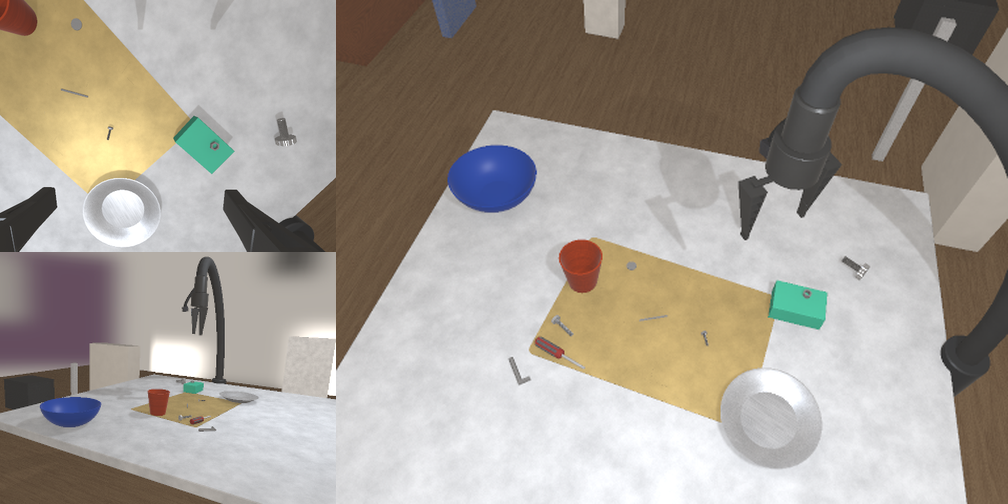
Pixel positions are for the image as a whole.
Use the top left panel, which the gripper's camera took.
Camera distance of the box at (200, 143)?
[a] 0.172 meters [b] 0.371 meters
b

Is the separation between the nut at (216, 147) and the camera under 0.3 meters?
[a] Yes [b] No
b

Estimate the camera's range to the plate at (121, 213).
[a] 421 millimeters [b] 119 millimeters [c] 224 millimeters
a

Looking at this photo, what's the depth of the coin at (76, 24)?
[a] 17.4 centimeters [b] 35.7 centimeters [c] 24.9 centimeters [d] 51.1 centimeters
b

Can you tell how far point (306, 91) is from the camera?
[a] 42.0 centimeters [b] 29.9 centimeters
a

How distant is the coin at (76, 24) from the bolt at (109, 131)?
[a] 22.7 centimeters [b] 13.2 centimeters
a

